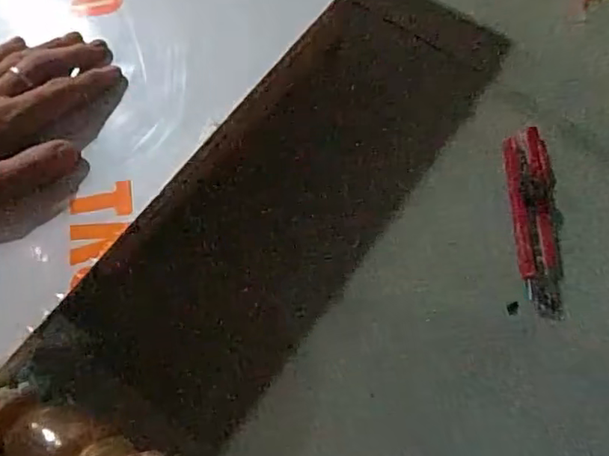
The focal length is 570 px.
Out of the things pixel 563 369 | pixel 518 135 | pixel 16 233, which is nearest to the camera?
pixel 16 233

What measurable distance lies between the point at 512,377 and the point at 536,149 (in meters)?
0.186

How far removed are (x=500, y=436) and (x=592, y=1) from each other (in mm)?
409

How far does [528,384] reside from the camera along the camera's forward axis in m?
0.418

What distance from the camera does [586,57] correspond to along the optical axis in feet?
1.703

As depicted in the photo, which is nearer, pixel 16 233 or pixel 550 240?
pixel 16 233

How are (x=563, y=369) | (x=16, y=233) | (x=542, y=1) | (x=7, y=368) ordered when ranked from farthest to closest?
(x=542, y=1) > (x=563, y=369) > (x=16, y=233) > (x=7, y=368)

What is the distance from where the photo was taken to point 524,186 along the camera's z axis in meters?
0.463

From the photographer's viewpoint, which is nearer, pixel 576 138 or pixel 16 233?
pixel 16 233

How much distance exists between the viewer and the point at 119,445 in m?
0.315

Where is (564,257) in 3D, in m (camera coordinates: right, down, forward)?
(0.203, 0.023, 0.447)

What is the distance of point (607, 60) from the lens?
0.514 meters

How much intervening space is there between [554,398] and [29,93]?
1.394 feet

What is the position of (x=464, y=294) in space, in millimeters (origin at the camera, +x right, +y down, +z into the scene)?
(123, 52, 442)

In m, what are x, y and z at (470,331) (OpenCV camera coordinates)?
(0.126, 0.079, 0.434)

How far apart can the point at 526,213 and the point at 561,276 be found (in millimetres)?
56

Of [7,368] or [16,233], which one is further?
[16,233]

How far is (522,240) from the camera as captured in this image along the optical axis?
1.471 feet

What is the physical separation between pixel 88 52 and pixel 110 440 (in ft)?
0.879

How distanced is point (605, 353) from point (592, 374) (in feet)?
0.057

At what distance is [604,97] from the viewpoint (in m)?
0.499

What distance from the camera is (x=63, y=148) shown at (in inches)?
15.04

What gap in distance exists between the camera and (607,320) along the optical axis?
41.9cm
